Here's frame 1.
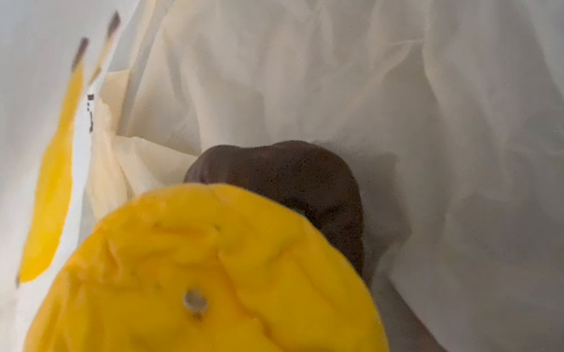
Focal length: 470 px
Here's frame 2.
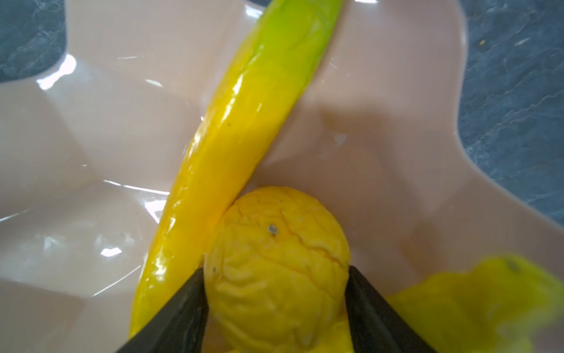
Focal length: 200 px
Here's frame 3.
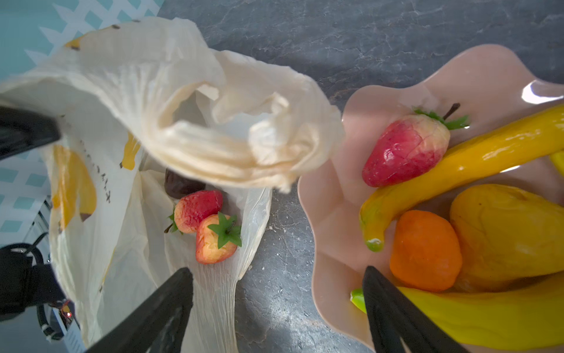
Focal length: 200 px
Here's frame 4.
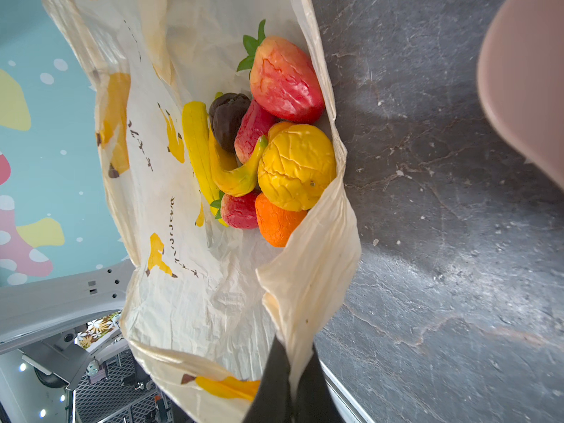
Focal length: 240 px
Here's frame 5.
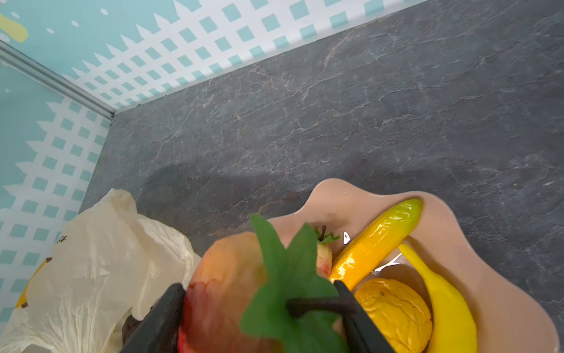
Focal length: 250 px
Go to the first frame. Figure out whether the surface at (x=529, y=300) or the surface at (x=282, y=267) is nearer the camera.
The surface at (x=282, y=267) is nearer.
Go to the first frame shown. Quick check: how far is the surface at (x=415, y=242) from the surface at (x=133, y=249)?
About 3.7 inches, straight-line.
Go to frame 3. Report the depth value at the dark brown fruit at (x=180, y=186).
Depth: 11.3 inches.
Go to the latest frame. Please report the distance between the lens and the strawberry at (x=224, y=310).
It's roughly 3.2 inches from the lens.
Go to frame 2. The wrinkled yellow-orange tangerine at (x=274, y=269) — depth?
I'd estimate 2.9 inches.
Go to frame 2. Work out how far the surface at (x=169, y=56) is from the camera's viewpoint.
Roughly 3.4 inches.
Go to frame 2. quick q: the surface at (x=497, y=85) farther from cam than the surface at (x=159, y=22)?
Yes.
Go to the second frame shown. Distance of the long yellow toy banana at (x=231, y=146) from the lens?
Depth: 3.2 inches.
